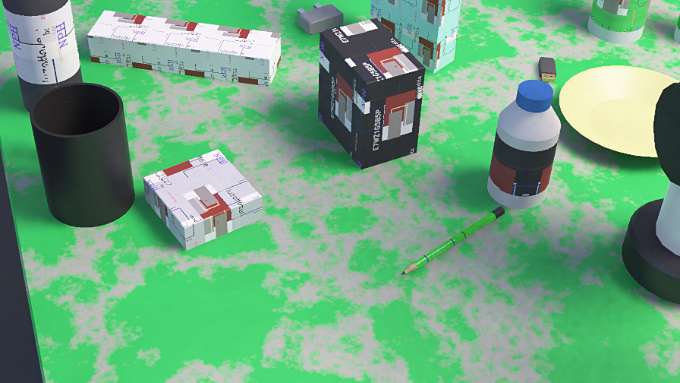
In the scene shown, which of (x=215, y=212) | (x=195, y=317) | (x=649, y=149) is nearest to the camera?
(x=195, y=317)

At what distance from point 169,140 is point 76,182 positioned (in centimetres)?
14.6

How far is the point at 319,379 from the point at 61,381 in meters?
0.19

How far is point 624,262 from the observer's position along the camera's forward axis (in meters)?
0.88

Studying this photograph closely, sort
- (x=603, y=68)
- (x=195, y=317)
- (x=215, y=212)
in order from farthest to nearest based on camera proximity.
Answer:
(x=603, y=68) → (x=215, y=212) → (x=195, y=317)

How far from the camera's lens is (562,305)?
847 mm

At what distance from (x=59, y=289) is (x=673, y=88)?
0.51 metres

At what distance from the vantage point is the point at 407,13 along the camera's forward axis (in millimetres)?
1074

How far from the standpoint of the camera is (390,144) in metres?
0.96

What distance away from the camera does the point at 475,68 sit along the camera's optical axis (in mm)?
1100

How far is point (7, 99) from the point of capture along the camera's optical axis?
1033mm

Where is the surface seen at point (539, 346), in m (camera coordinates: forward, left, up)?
(0.814, -0.157, -0.121)

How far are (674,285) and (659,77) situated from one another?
0.992 ft

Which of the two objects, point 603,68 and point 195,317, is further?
point 603,68

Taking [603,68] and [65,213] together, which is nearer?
[65,213]

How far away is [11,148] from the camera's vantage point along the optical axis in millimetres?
976

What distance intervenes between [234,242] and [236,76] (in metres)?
0.24

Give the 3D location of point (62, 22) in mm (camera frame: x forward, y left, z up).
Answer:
(958, 256, 156)

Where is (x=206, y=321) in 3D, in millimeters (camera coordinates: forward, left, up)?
(823, 106, -103)

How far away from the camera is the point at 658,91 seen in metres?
1.06

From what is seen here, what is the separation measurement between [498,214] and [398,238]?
0.309 ft

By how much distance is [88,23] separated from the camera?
3.746ft

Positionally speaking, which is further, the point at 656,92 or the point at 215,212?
the point at 656,92
